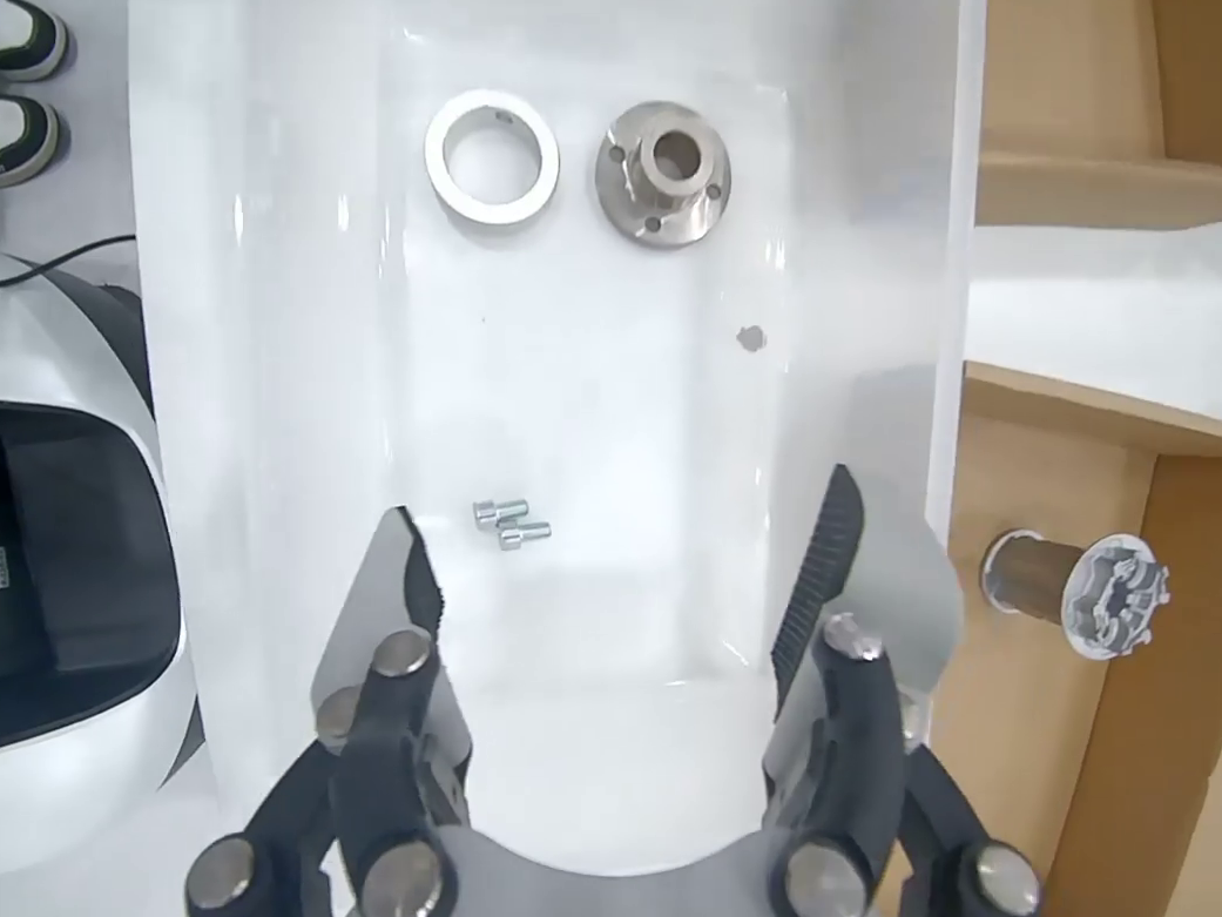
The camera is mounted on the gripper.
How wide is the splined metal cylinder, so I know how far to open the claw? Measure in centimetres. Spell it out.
five centimetres
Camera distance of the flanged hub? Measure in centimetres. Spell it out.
twenty-two centimetres
